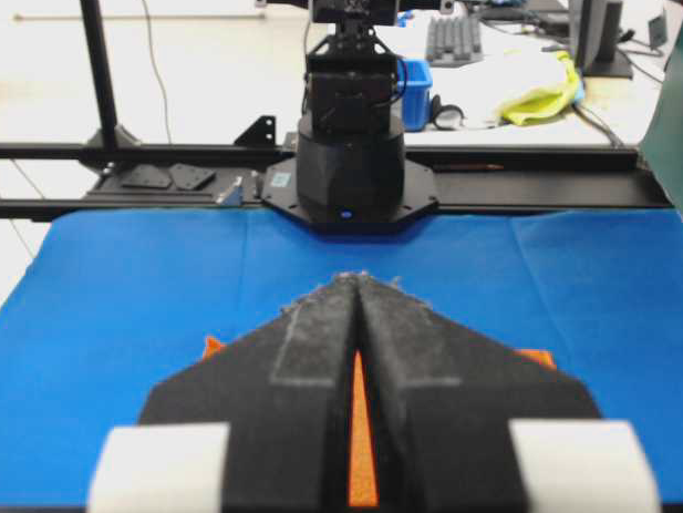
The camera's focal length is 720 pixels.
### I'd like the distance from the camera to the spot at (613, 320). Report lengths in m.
Maybe 0.629 meters.

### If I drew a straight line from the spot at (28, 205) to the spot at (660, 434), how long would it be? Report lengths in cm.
My estimate is 68.1 centimeters.

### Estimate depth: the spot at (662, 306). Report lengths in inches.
Estimated at 25.4 inches.

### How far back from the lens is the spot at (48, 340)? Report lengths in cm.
That's 61.3 centimeters.

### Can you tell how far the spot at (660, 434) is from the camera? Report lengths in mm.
About 530 millimeters from the camera.

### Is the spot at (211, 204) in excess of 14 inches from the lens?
yes

